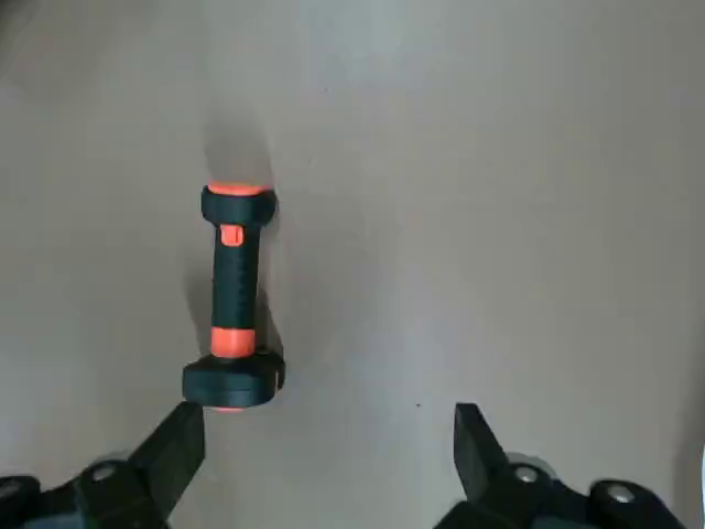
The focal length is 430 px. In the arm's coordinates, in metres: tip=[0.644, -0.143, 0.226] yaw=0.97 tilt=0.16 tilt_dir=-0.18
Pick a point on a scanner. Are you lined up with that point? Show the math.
Scanner: pixel (232, 298)
Going straight down, the gripper lands at: (331, 258)
Offset right in the picture ≈ -0.071 m
Offset up in the picture ≈ -0.011 m
Picture right, in the arm's axes = (cos(yaw), sin(yaw)) = (cos(0.97), sin(0.97)) = (0.565, 0.825)
Picture up, in the arm's axes = (-sin(yaw), cos(yaw)) = (-0.825, 0.565)
Move = offset right × picture right + offset up × picture up = -0.071 × (0.565, 0.825) + (-0.011) × (-0.825, 0.565) = (-0.031, -0.065) m
Goal = tip + move = (0.644, -0.143) + (-0.031, -0.065) = (0.613, -0.208) m
Length of the move = √((-0.031)² + (-0.065)²) = 0.072 m
Lined up (within 0.02 m)? 0.072 ≥ 0.02, so no
